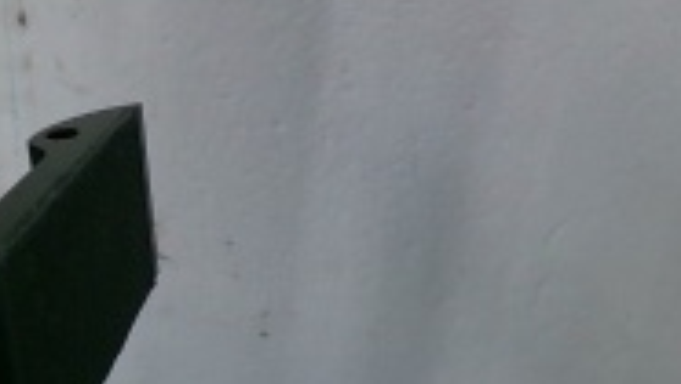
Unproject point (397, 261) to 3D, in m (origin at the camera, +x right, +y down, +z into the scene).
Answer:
(0.017, 0.020, 0.231)

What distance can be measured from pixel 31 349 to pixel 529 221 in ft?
0.541

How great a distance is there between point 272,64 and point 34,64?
70mm

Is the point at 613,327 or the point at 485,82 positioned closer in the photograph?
the point at 485,82

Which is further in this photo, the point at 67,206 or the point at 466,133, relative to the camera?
the point at 466,133

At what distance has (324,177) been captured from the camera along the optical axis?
22.5 cm

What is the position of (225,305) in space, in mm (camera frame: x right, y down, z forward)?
(-35, 34, 246)

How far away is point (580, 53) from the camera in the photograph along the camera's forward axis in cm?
19.9

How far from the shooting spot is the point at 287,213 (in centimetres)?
23.1

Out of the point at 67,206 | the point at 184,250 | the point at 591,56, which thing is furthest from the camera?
the point at 184,250

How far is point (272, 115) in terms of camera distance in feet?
0.723

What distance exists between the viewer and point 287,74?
21.5 centimetres

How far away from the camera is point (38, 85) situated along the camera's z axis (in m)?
0.229

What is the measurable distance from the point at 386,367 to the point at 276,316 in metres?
0.037

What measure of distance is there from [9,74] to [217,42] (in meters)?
0.064

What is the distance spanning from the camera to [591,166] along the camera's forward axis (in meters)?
0.210

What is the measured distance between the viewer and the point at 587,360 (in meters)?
0.233

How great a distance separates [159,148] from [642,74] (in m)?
0.134

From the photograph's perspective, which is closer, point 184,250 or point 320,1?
point 320,1

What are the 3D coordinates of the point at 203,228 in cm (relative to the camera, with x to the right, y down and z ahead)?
(-4.0, 1.0, 23.8)

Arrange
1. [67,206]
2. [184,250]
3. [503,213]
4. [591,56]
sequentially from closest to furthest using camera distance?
[67,206] < [591,56] < [503,213] < [184,250]

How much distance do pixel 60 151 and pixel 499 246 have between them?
0.154m

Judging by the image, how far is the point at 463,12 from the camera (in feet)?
0.658
